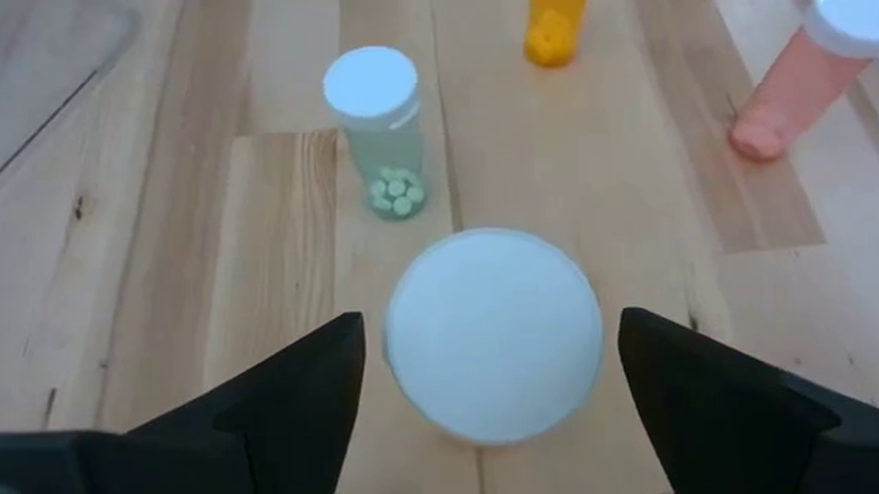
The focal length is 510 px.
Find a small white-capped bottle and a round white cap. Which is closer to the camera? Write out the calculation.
Small white-capped bottle: pixel (369, 80), depth ≈ 14.2 cm
Round white cap: pixel (495, 335), depth ≈ 10.4 cm
Depths: 10.4 < 14.2
Closer to the camera: round white cap
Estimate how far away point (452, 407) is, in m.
0.098
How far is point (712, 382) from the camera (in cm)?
7.3
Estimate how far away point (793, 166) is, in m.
0.196
